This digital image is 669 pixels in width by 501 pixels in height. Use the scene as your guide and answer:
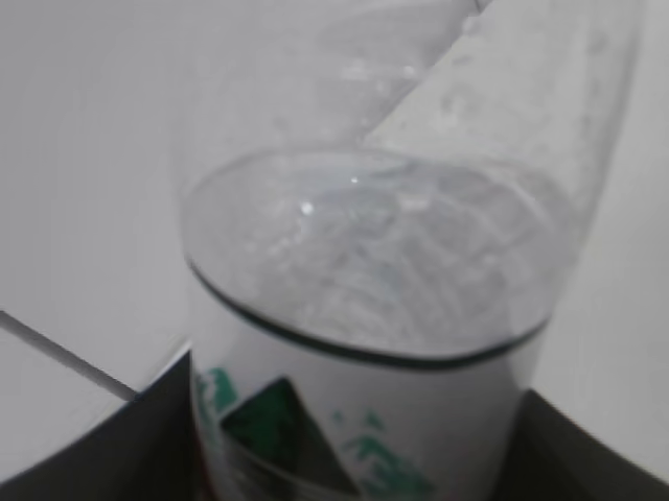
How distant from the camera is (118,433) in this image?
0.262ft

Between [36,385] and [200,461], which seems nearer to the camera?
[200,461]

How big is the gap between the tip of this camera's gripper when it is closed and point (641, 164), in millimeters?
190

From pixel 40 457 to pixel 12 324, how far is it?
91 millimetres

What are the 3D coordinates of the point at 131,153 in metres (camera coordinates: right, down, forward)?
(-0.119, -0.047, 0.302)

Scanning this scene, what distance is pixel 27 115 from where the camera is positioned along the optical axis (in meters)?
0.267

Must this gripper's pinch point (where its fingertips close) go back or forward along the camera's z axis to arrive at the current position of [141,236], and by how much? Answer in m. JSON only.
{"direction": "forward", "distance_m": 0.197}

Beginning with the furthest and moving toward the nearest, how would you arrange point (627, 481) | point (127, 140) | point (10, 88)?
point (127, 140), point (10, 88), point (627, 481)

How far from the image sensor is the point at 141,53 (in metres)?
0.292

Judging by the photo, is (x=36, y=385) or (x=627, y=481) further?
(x=36, y=385)

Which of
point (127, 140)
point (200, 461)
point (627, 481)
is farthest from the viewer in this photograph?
point (127, 140)

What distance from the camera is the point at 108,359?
0.323 metres

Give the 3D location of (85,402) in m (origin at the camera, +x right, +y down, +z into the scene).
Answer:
(-0.155, 0.105, 0.323)

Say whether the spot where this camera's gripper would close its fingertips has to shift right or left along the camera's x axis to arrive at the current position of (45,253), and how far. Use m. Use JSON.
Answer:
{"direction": "left", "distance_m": 0.163}

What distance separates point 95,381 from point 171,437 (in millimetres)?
273

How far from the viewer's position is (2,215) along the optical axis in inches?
10.69

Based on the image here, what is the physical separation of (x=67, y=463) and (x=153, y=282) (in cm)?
26.9

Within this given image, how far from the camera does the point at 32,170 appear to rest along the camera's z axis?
275mm

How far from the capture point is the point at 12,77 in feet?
0.851

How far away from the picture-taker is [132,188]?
1.007 feet

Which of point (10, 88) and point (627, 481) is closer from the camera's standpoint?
point (627, 481)

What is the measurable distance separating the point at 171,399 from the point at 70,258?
24.0 cm

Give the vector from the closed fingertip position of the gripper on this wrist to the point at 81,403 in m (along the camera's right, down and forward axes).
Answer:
(-0.159, 0.074, 0.201)

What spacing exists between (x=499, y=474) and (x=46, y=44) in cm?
28.3

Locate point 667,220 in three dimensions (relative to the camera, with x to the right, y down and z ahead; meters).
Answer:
(0.137, -0.005, 0.213)

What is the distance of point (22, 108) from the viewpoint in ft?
0.870

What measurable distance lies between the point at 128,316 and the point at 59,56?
0.508ft
